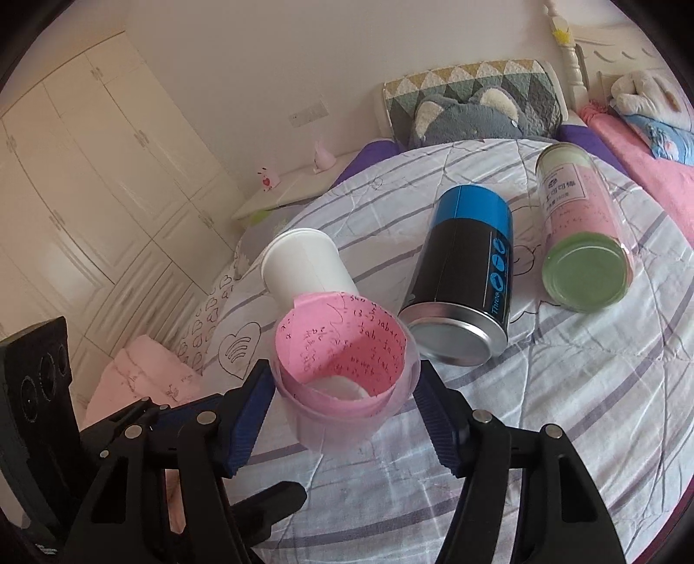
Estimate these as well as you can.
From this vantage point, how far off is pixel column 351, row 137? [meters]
Around 1.222 meters.

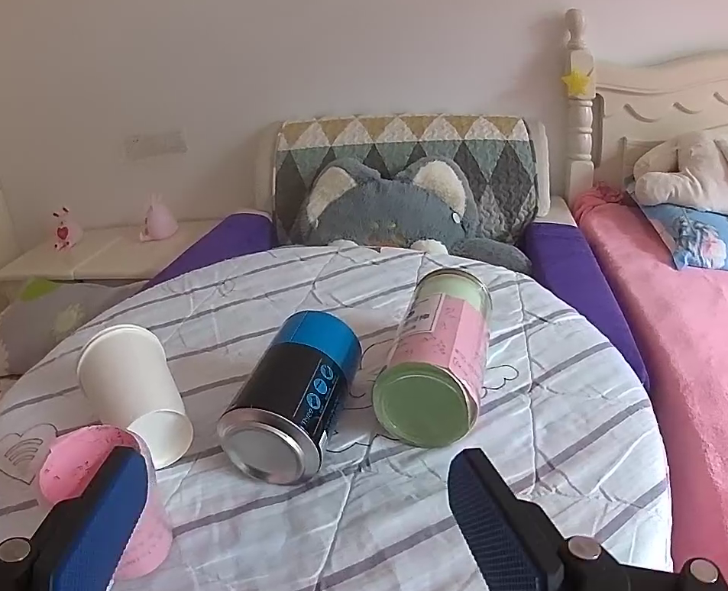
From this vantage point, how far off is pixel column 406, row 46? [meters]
Around 1.163 meters.

